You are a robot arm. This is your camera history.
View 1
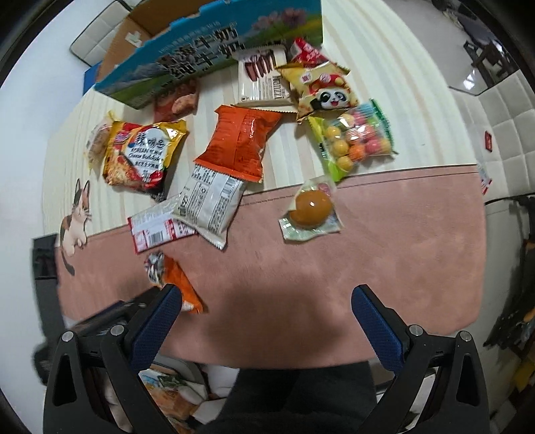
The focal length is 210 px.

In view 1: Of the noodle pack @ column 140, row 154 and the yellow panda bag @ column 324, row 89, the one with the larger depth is the noodle pack.
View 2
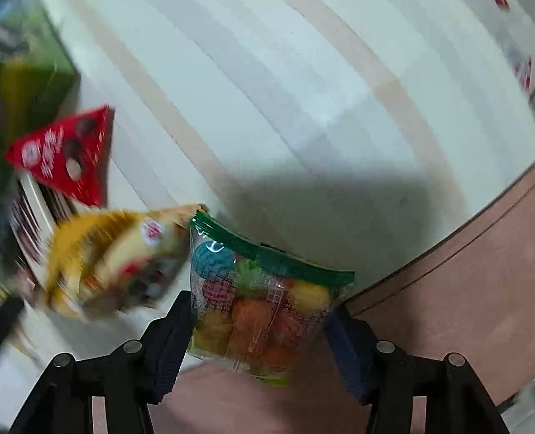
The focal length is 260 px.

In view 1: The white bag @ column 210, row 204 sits 0.225 m from the camera.
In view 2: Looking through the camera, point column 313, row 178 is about 0.109 m away.
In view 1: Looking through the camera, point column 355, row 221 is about 0.206 m away.
